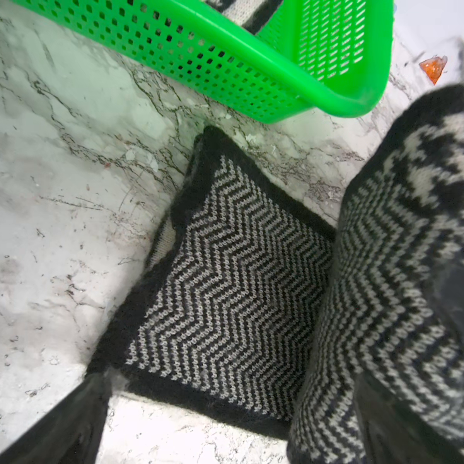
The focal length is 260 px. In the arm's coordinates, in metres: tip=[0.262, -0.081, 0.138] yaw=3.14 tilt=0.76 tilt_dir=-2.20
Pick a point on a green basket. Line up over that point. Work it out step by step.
Green basket: pixel (212, 60)
Going straight down, the gripper lands at: (149, 325)
Error right in the image ≈ 0.027 m
Error up in the image ≈ 0.177 m
Image right, in the arm's axes = (cos(yaw), sin(yaw)) = (cos(3.14), sin(3.14)) = (-1.000, 0.002)
Image up, in the arm's axes = (-sin(yaw), cos(yaw)) = (-0.002, -1.000)
Move = error right × image right + error up × image up = 0.027 × (-1.000, 0.002) + 0.177 × (-0.002, -1.000) = (-0.027, -0.177) m
Goal = tip + move = (0.262, -0.081) + (-0.027, -0.177) = (0.235, -0.258) m
Distance to move = √((-0.027)² + (-0.177)²) = 0.179 m
Lined up already (within 0.02 m)? 0.179 ≥ 0.02, so no
